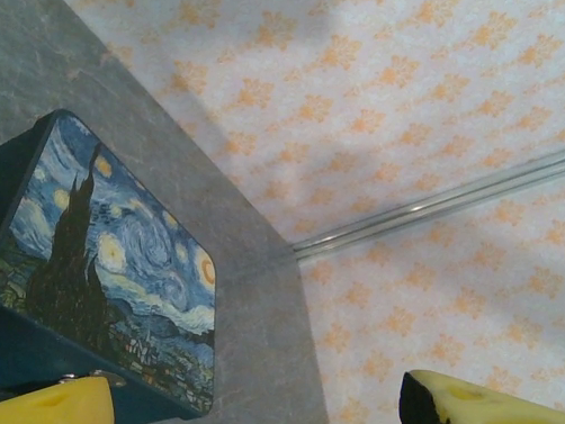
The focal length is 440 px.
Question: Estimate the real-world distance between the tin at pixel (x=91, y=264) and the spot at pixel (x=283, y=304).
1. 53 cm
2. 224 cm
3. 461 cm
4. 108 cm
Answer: 1

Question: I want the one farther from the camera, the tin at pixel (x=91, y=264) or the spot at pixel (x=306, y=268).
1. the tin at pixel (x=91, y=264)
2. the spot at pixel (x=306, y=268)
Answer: 2

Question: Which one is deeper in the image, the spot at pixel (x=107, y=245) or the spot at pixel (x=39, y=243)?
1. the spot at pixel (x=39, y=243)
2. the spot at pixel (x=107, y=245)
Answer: 2

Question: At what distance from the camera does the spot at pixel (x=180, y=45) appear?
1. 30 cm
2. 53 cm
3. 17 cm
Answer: 2

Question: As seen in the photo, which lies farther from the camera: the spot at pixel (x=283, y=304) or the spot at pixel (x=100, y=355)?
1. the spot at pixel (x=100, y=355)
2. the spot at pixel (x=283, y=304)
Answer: 2

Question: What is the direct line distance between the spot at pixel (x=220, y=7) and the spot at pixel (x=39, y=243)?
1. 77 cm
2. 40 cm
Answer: 2

